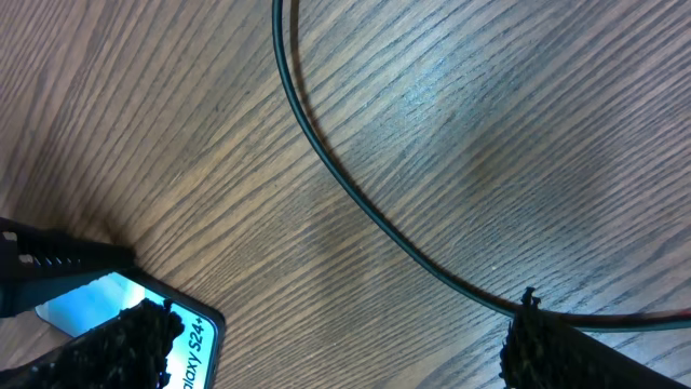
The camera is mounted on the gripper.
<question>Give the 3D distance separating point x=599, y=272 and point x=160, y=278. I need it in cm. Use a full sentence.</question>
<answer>The segment joining point x=599, y=272 and point x=160, y=278 has a length of 24.5 cm.</answer>
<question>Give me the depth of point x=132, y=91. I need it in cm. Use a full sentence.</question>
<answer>The scene depth at point x=132, y=91 is 20.9 cm.</answer>
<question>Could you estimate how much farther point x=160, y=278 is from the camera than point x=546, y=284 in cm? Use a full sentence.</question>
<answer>How much farther point x=160, y=278 is than point x=546, y=284 from the camera: 7.3 cm.</answer>
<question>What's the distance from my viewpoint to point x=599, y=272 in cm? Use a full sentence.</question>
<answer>The distance between the lens and point x=599, y=272 is 14.9 cm.</answer>
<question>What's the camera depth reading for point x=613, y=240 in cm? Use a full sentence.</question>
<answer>From the viewpoint of this photo, point x=613, y=240 is 14.5 cm away.</answer>
